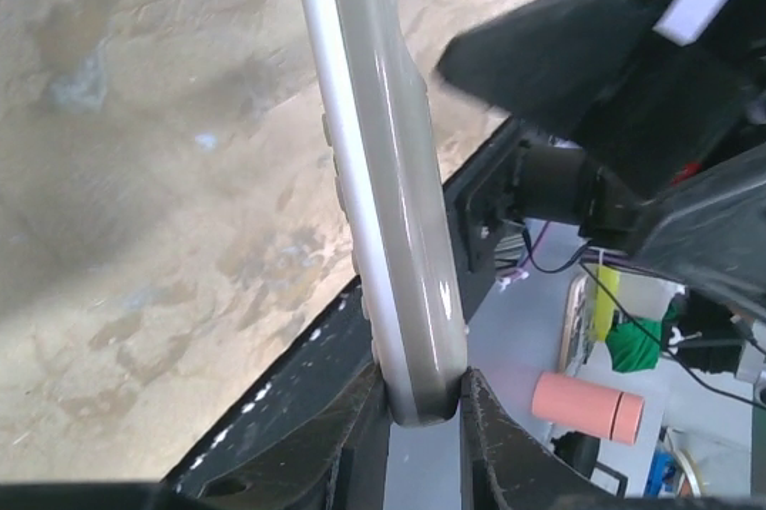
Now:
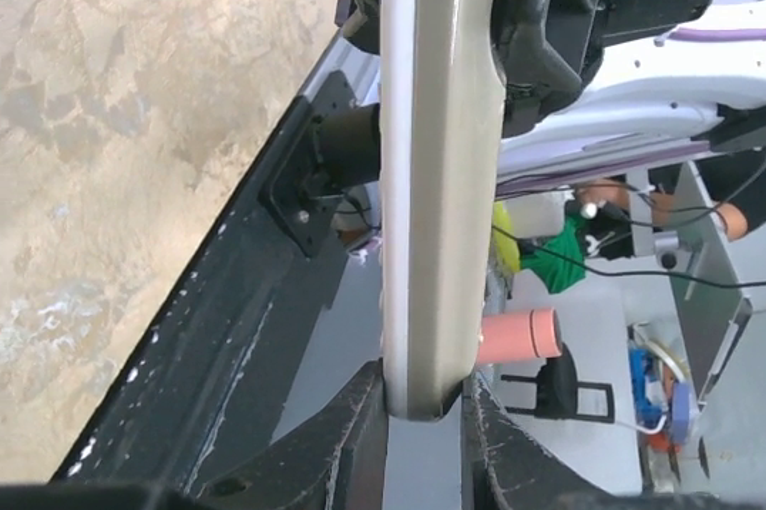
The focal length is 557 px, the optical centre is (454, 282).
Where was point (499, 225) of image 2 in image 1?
[610, 290]
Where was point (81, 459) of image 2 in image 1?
[255, 400]
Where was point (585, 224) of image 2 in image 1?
[677, 317]
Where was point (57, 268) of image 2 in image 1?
[303, 214]
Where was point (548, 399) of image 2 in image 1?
hidden
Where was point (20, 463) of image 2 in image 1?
[214, 387]
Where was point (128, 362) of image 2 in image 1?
[314, 320]
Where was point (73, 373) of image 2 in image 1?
[277, 317]
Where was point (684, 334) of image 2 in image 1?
[753, 471]
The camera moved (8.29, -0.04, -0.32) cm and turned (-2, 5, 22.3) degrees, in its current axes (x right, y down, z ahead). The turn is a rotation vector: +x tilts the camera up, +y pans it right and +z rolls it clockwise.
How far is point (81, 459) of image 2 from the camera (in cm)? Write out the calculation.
Same point in image 1: (255, 400)
Lens distortion: small
With the camera's turn undone = (255, 400) rotated by (2, -5, -22.3) degrees = (260, 461)
Shift in x = 260 − 81 = 179 px
Pixels from centre = 260 − 454 = -194 px
Depth = (focal length × move right − pixels from centre × move ahead) / shift = (557 × 8.29 − (-194) × (-0.32)) / 179 = (4617.53 − 62.08) / 179 = 4555.45 / 179 = 25.4 cm
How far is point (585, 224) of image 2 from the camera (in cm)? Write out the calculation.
Same point in image 1: (677, 317)
Lens distortion: small
With the camera's turn undone = (677, 317) rotated by (2, -5, -22.3) degrees = (617, 222)
Shift in x = 617 − 585 = 32 px
Pixels from centre = 617 − 454 = 163 px
Depth = (focal length × move right − pixels from centre × move ahead) / shift = (557 × 8.29 − 163 × (-0.32)) / 32 = (4617.53 − (-52.16)) / 32 = 4669.69 / 32 = 145.9 cm
